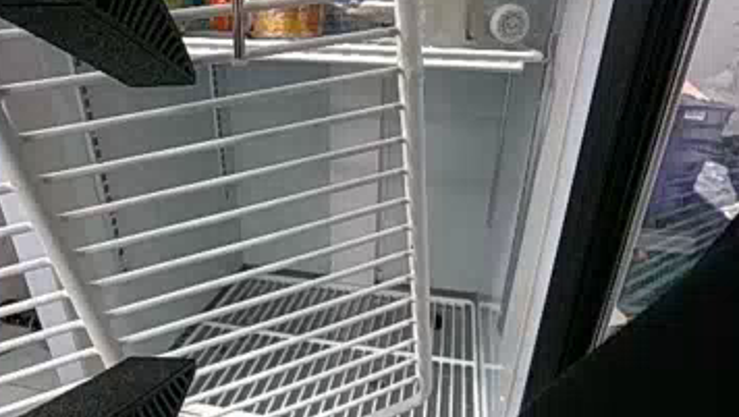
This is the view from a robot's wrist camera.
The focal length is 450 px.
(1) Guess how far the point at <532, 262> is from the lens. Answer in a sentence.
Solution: By my estimate, the point at <532, 262> is 14.5 inches from the camera.
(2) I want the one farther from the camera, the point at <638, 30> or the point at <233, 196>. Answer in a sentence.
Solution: As for the point at <638, 30> and the point at <233, 196>, the farther away is the point at <233, 196>.
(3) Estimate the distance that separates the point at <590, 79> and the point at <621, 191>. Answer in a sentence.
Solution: Between the point at <590, 79> and the point at <621, 191>, the distance is 2.7 inches.
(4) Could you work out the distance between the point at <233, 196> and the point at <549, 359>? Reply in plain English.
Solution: Straight-line distance, the point at <233, 196> to the point at <549, 359>: 26.2 inches.
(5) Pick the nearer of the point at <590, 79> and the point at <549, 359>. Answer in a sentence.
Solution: Of the point at <590, 79> and the point at <549, 359>, the shallower in depth is the point at <590, 79>.
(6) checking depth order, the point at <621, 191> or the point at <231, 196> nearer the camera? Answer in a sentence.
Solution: Depth-wise, of the point at <621, 191> and the point at <231, 196>, the nearer is the point at <621, 191>.
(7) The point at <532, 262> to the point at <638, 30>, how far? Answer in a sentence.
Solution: The straight-line distance between the point at <532, 262> and the point at <638, 30> is 7.5 inches.
